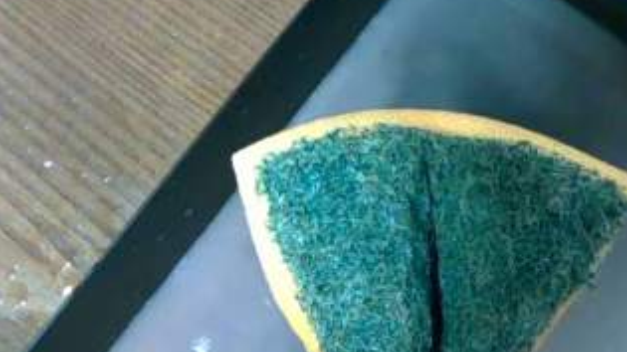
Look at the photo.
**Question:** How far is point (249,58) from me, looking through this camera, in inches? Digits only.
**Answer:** 10

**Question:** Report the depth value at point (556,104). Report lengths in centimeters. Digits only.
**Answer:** 23

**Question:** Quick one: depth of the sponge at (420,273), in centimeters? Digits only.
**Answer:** 9

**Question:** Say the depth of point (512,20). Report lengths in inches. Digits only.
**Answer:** 10

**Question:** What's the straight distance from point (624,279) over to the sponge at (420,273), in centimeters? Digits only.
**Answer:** 17

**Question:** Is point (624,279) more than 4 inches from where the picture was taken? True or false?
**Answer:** true

